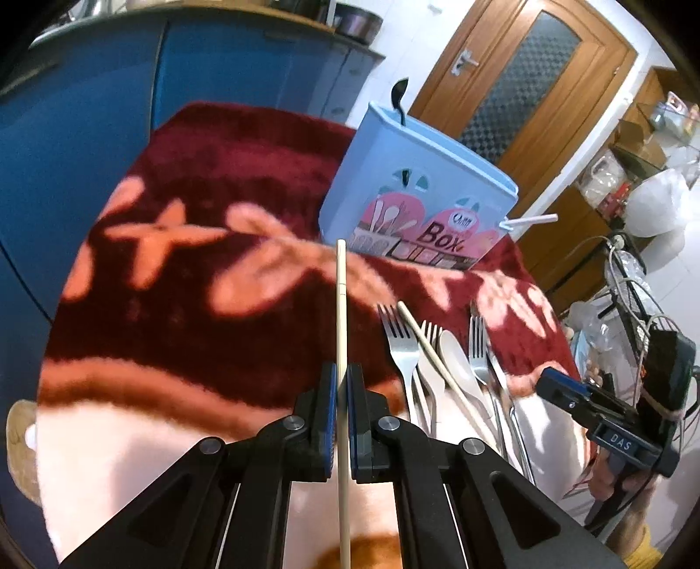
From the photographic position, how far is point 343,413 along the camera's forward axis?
10.7cm

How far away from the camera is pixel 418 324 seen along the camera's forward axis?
0.204 metres

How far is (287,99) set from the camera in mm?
724

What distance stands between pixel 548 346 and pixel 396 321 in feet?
0.810

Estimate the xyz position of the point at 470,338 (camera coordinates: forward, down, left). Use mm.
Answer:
(203, 31, -103)

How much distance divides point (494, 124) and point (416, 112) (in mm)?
427

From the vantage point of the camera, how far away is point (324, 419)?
0.082 m

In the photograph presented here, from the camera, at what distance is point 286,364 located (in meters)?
0.150

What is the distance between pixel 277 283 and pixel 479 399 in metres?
0.171

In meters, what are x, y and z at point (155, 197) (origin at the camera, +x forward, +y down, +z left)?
(0.184, -0.090, 0.166)

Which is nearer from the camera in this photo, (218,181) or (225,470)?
(225,470)

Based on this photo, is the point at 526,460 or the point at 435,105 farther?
the point at 435,105

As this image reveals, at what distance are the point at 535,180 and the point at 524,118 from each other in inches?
14.20

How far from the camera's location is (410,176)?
0.173 meters

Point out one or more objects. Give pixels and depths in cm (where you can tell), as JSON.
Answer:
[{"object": "light-blue utensil box", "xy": [415, 192], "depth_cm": 18.5}, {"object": "pale wooden chopstick", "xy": [341, 306], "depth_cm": 13.4}, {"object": "wooden door", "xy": [520, 87]}]

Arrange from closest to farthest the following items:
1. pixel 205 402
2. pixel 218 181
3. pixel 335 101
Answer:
pixel 205 402
pixel 218 181
pixel 335 101

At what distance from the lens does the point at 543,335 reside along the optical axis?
0.927ft

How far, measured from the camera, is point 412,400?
162 mm
